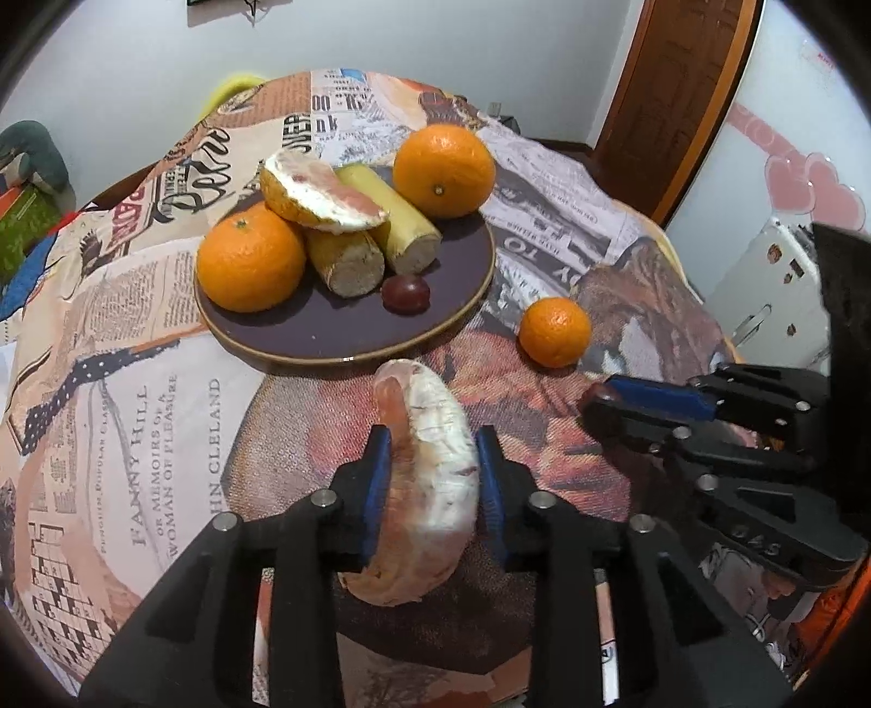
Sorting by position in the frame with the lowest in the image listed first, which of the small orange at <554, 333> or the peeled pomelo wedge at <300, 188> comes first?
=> The small orange.
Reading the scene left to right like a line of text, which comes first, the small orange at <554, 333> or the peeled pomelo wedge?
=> The peeled pomelo wedge.
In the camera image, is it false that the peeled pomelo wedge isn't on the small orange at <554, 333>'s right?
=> No.
